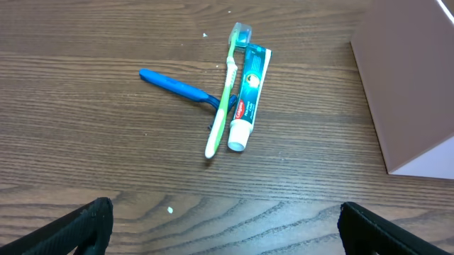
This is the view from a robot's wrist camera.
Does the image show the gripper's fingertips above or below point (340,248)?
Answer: above
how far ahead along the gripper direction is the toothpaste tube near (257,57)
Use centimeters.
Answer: 19.6 centimeters
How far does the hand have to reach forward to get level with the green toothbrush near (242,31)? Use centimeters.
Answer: 24.5 centimeters
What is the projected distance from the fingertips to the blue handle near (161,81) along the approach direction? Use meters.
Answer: 0.169 meters
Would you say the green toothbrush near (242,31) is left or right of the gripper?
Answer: right
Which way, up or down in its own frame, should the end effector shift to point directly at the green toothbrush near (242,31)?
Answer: up
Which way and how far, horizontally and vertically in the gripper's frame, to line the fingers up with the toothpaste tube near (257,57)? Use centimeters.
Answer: 3.4 centimeters right, 3.0 centimeters up
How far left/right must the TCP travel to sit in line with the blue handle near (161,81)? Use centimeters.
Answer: 7.0 centimeters left
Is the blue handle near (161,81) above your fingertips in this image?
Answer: yes
